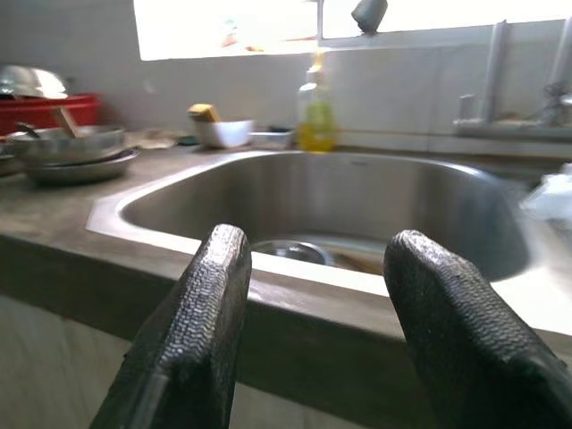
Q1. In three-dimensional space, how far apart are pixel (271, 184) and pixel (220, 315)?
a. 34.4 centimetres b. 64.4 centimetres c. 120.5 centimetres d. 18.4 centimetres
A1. b

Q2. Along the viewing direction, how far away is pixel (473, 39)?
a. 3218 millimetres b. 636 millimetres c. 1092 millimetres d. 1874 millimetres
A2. b

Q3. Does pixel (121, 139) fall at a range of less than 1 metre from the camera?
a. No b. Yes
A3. b

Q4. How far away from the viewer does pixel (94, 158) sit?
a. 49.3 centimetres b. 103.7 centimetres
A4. a

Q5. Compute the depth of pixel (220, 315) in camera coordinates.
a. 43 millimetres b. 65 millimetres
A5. b

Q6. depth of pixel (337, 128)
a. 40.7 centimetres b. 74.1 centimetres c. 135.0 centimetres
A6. b

